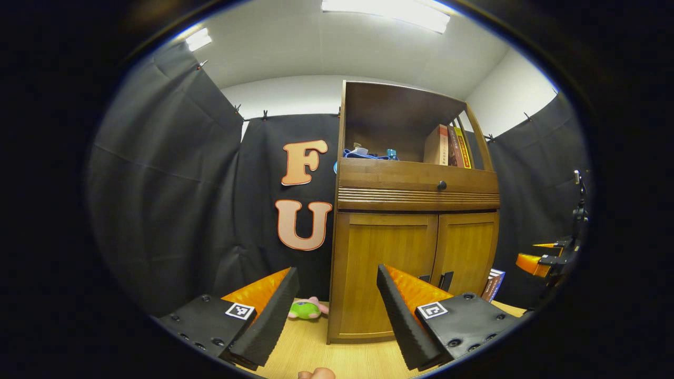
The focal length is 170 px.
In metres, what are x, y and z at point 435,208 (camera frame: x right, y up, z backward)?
(0.276, -0.050, -0.409)

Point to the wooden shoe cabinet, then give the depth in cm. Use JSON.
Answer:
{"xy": [416, 252], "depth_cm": 40.3}

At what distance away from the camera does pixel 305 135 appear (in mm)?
1053

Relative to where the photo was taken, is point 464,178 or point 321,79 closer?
point 464,178

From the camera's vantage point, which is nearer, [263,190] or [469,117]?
[469,117]

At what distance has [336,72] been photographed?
165.0 centimetres

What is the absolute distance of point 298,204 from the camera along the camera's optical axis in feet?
3.038

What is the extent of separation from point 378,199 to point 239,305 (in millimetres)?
399

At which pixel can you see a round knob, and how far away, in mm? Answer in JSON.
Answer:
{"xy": [441, 185], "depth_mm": 410}

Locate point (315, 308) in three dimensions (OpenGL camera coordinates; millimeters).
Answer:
(-106, -670, -663)

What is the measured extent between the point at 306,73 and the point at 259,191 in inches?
75.55

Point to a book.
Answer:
[493, 284]

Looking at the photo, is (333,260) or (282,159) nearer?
(333,260)

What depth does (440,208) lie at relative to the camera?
40.9 cm

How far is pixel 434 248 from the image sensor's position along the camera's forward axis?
1.339 ft

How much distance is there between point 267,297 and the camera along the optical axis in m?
0.089

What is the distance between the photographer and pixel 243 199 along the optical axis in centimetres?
94.2

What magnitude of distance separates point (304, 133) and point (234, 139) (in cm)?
51.8

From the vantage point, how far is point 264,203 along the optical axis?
38.29 inches

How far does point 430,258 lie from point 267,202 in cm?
90.8
